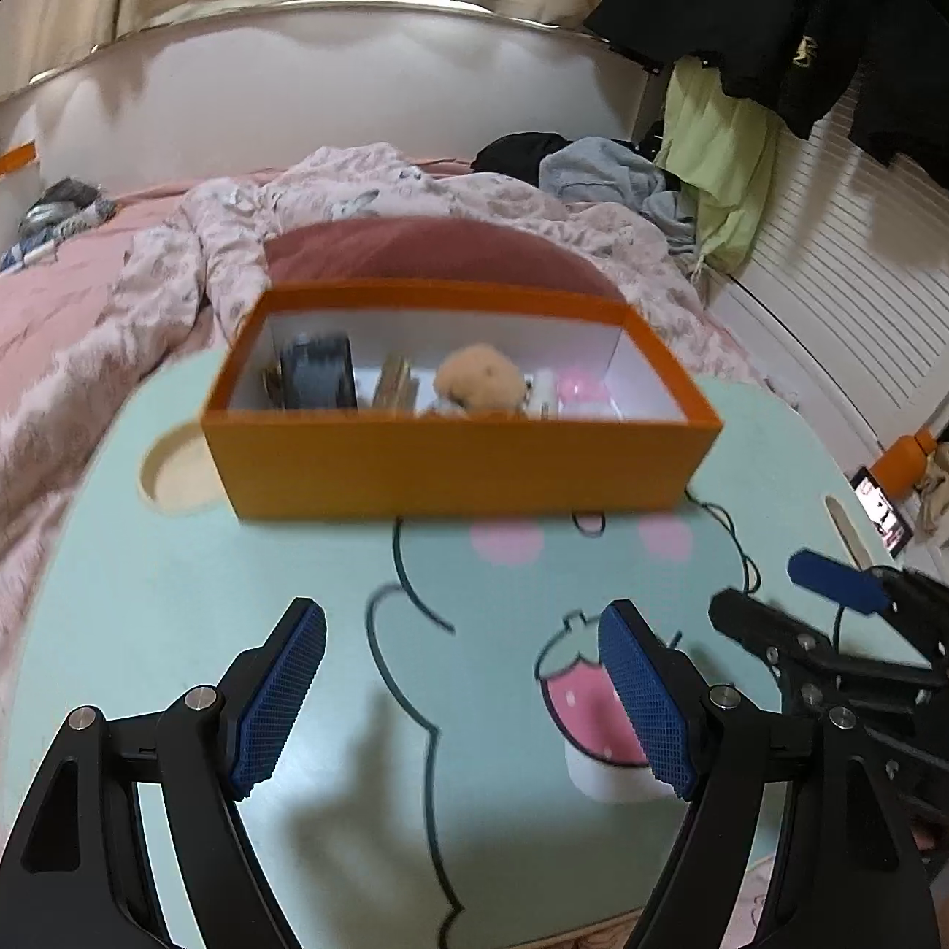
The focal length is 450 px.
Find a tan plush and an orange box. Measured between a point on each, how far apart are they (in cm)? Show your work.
Tan plush: pixel (476, 377), depth ≈ 25.0 cm
Orange box: pixel (330, 463), depth ≈ 17.7 cm
Gap across the image ≈ 8.1 cm
Depth gap = 25.0 - 17.7 = 7.3 cm
Total distance = √(gap across the image² + depth gap²) = √(8.1² + 7.3²) = 10.9 cm
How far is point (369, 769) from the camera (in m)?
0.139
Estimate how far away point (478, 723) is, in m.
0.155
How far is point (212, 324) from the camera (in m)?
0.478
